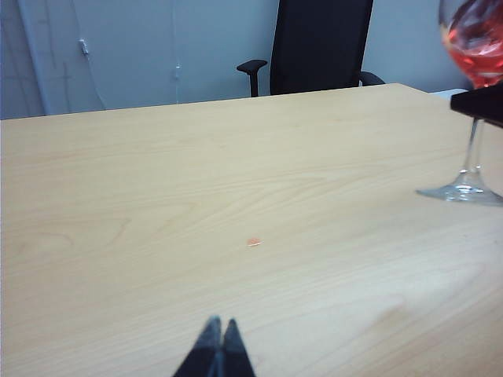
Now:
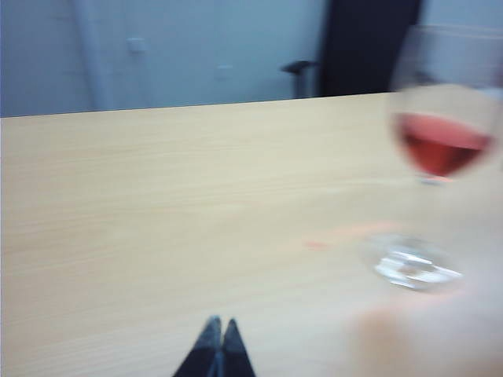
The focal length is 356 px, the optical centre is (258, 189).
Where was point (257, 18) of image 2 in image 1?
[209, 18]
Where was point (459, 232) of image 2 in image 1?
[396, 219]
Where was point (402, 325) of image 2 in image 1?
[341, 309]
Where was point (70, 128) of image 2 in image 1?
[9, 134]
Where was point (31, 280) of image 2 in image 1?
out of view
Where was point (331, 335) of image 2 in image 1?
[273, 325]
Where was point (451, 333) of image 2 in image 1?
[386, 313]
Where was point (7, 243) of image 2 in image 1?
out of view
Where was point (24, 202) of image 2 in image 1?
out of view
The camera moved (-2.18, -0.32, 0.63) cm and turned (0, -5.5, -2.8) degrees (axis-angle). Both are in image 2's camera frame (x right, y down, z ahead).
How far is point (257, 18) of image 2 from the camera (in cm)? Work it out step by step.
Match in image 1: (209, 18)
Lens distortion: small
Corrected for the turn = (209, 18) rotated by (0, 5.5, 2.8) degrees = (252, 18)
Parallax in x = 252 - 257 = -5 px, too small to triangulate
Depth by eye ≈ 186.3 cm
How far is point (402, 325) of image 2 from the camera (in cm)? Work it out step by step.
Match in image 1: (341, 309)
Lens distortion: small
Corrected for the turn = (341, 309) rotated by (0, 5.5, 2.8) degrees = (372, 317)
Parallax in x = 372 - 402 = -30 px
Pixels from centre = 372 - 258 = 114 px
Depth = (focal length × move right - pixels from centre × move ahead) / parallax = (356 × (-2.18) - 114 × 0.63) / (-30) = (-776.08 - 71.82) / (-30) = -847.9 / (-30) = 28.3 cm
